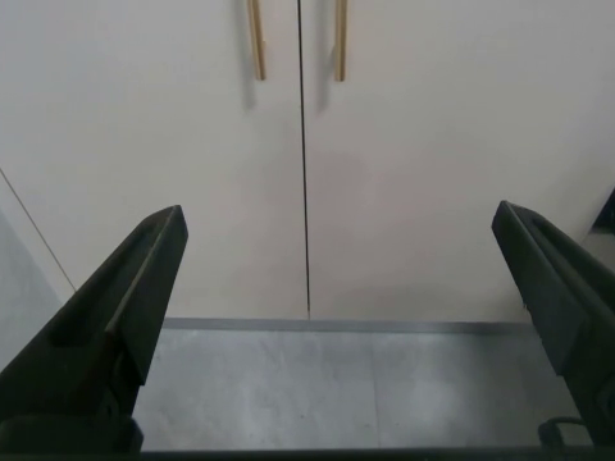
**Question:** between the spot at pixel x=607, y=123 and the spot at pixel x=50, y=269 which is further from camera
**Answer:** the spot at pixel x=50, y=269

**Question:** Give me the range from the camera to the spot at pixel x=12, y=31.
**Answer:** 0.464 meters

**Question:** Estimate the camera's range to the spot at pixel x=112, y=204.
**Answer:** 0.622 meters

**Question:** How far back from the lens is the spot at pixel x=449, y=220?
**Answer:** 0.592 meters

**Question:** the depth at the spot at pixel x=549, y=205?
**Answer:** 0.562 meters

**Question:** The spot at pixel x=468, y=65 is how far from the spot at pixel x=12, y=31?
**Answer:** 0.503 meters

**Question:** distance from camera to the spot at pixel x=468, y=65?
**Answer:** 0.451 meters

